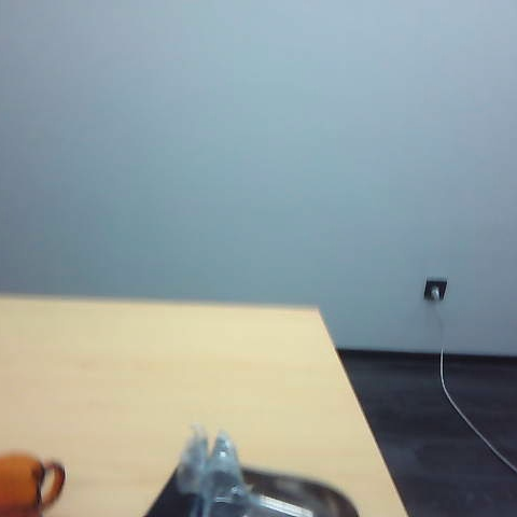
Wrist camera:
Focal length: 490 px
left or right to line up w/ the dark tray at x=305, y=499?
=> I'm going with right.
Still short of the dark tray at x=305, y=499 after the jaws advance 400 mm straight ahead?
=> nope
